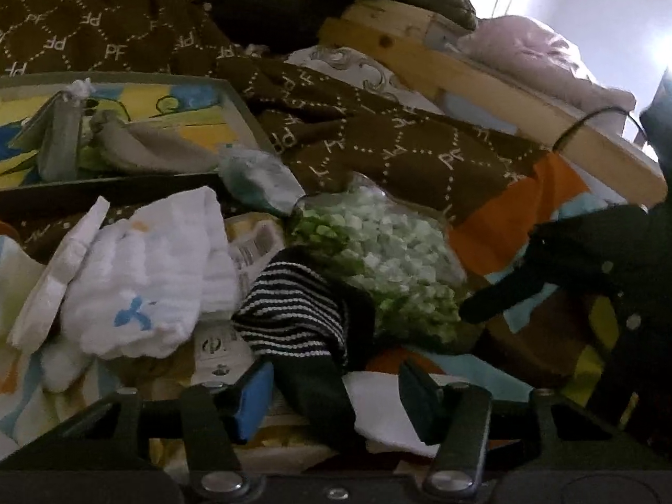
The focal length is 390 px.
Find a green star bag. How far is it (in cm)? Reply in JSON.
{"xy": [385, 259], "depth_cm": 28.2}
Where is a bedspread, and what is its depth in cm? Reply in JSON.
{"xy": [427, 149], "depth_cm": 43.0}
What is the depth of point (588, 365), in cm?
28.3
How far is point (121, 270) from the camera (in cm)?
17.4
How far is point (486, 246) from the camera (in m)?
0.385
